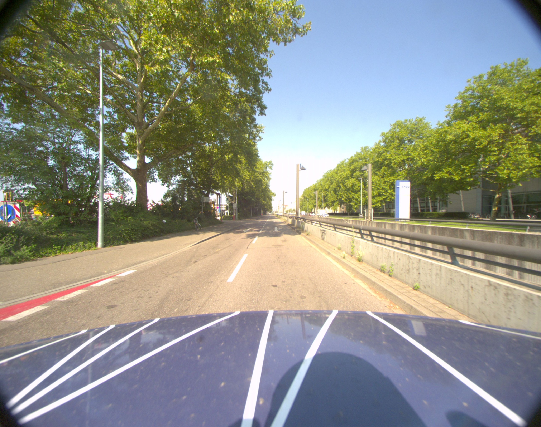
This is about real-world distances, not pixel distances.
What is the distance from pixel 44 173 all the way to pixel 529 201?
223ft

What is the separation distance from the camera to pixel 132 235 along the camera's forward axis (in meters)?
9.49

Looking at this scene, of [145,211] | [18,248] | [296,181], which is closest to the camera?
[18,248]

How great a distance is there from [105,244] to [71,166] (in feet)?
11.9

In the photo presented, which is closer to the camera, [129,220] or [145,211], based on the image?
[129,220]

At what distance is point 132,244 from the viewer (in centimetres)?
963

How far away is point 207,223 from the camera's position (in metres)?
21.9

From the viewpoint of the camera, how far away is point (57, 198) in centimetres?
843

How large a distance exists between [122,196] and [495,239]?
744 inches

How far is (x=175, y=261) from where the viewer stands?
7.08m

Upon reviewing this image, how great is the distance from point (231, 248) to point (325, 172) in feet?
250

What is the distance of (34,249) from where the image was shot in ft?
21.2

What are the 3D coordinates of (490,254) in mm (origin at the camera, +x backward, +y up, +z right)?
(-8944, -1806, 10307)

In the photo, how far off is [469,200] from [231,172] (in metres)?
51.8

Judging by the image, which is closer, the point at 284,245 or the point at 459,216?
the point at 284,245

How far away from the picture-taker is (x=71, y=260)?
264 inches

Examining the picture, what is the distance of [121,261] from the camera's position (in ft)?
22.4

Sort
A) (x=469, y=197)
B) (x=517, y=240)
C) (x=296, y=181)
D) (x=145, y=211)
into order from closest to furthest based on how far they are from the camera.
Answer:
(x=517, y=240) < (x=145, y=211) < (x=296, y=181) < (x=469, y=197)

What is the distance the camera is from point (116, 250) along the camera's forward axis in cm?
825

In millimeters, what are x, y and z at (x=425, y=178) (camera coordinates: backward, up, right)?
(-26785, 5286, 21756)

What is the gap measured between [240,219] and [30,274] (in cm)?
3676

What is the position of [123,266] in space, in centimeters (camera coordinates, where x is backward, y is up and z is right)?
(-629, -170, -491)

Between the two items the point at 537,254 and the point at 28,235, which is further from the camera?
the point at 537,254
